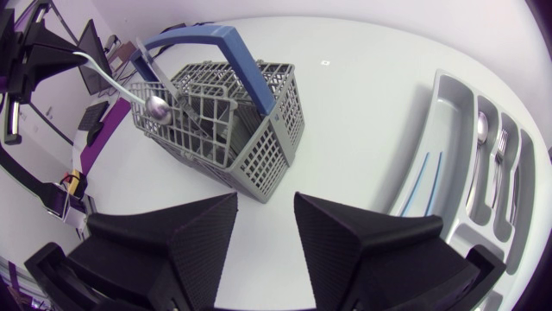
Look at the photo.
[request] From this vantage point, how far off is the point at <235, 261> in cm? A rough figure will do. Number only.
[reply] 23
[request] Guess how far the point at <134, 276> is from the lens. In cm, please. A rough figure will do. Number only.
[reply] 4
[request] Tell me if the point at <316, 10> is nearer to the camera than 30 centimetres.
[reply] No.
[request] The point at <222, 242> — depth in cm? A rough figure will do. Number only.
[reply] 10
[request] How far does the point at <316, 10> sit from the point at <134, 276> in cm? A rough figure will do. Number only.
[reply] 73
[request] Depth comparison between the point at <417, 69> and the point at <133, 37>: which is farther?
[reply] point at <133, 37>
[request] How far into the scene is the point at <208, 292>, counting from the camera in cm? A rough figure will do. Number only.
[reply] 8
